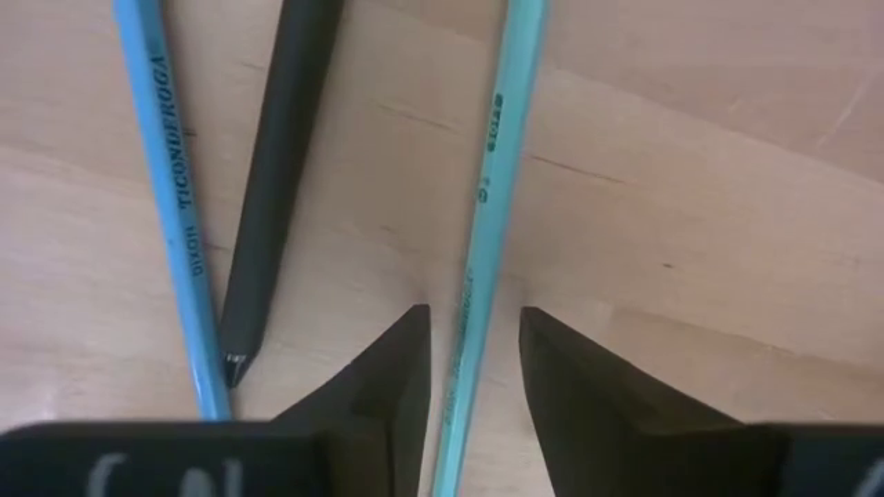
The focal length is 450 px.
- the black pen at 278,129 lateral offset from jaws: Left: 4.2 cm.
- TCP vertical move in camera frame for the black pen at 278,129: Up.
